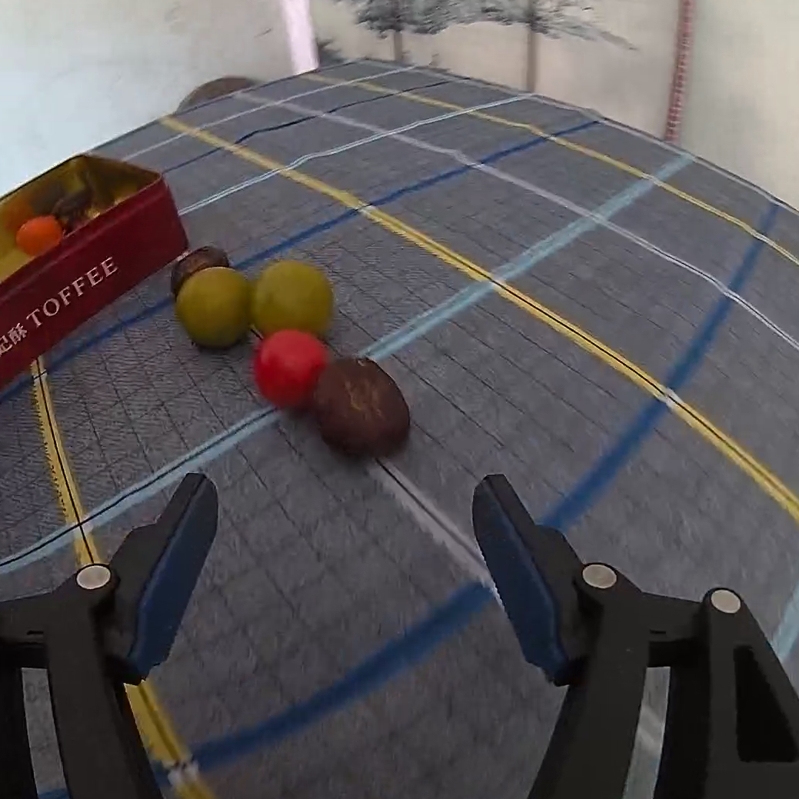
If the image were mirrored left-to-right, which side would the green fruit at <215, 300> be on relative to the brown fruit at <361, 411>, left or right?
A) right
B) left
A

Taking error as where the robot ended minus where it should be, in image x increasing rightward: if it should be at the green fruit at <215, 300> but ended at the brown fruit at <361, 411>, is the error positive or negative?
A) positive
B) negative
A

